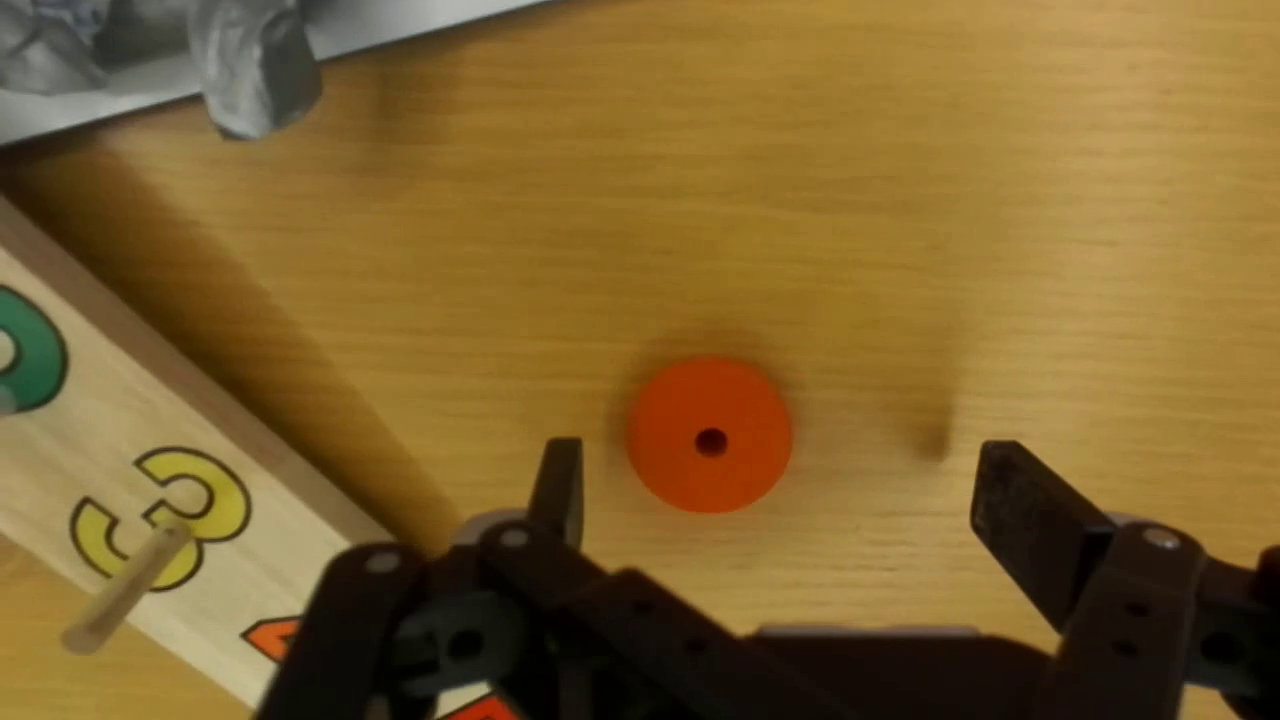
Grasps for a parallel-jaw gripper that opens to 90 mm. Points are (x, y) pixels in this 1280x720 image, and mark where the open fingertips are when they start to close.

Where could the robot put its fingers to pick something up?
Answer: [[584, 449], [830, 403]]

